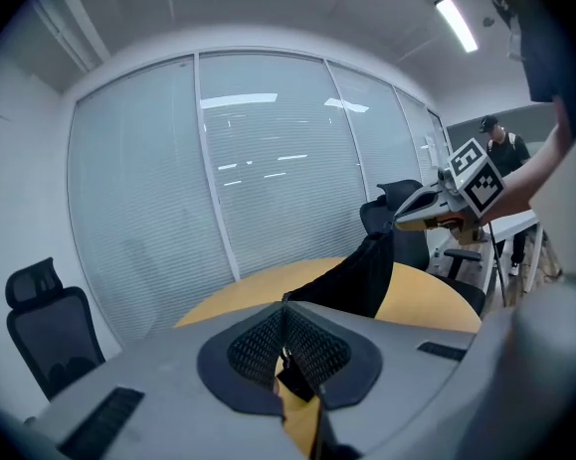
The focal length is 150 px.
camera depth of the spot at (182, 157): 0.676 metres
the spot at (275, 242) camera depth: 0.898 metres
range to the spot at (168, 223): 0.684 metres
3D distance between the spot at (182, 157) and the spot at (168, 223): 0.377 metres
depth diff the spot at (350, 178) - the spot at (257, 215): 0.203 metres
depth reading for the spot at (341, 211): 1.042 metres
